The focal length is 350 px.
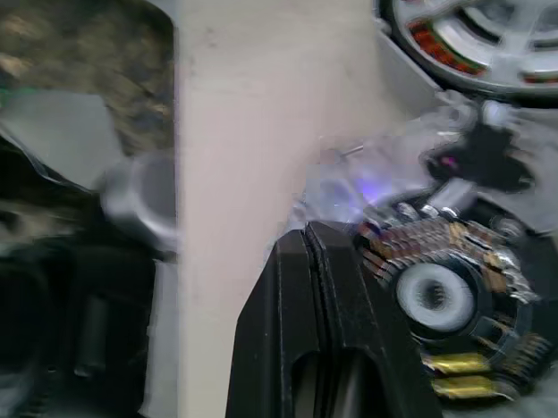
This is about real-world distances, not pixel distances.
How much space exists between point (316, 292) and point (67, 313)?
217 millimetres

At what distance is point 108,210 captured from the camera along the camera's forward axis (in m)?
0.302

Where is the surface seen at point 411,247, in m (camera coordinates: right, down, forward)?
(0.038, 0.011, 0.101)

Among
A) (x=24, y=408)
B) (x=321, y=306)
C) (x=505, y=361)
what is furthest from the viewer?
(x=24, y=408)

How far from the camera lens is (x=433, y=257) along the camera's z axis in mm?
100

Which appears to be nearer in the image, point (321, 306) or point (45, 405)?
point (321, 306)

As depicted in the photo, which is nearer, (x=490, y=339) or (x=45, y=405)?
(x=490, y=339)

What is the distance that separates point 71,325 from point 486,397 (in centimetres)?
23.1

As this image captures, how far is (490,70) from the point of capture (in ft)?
0.338

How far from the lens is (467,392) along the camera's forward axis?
9.3cm

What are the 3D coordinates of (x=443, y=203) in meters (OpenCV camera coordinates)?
(0.046, -0.002, 0.100)

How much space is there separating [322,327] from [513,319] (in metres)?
0.063

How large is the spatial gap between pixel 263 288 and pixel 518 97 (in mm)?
90

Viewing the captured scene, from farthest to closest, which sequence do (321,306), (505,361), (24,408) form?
(24,408) → (505,361) → (321,306)

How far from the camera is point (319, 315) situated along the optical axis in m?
0.065

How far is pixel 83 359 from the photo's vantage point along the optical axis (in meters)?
0.220

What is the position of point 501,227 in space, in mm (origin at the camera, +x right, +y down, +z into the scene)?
(61, 5, 96)

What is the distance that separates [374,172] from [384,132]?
0.019 m

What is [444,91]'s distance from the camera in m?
0.107

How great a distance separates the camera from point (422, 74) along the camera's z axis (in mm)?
112

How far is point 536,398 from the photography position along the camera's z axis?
0.090 meters

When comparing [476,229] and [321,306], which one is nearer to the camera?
[321,306]

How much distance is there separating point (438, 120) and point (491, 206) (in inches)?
1.16
